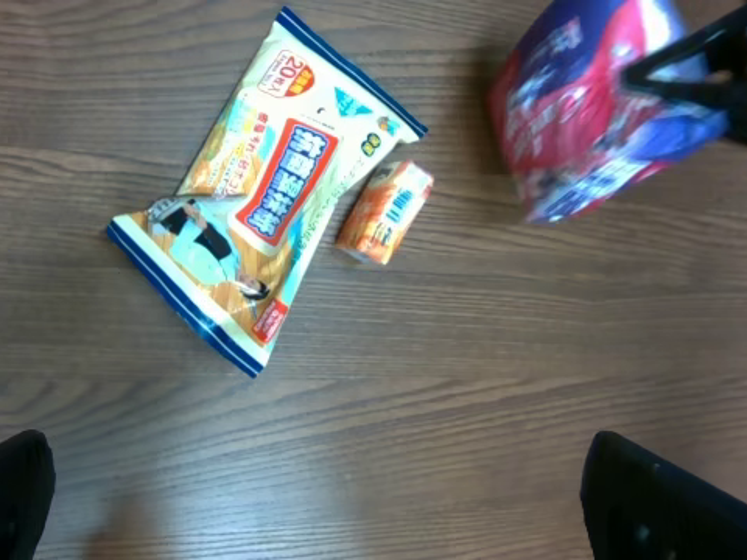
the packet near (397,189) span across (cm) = 4.2
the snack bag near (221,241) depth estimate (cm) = 33.5
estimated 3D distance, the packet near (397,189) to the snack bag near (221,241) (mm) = 129
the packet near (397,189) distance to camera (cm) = 35.9
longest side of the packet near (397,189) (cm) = 7.9
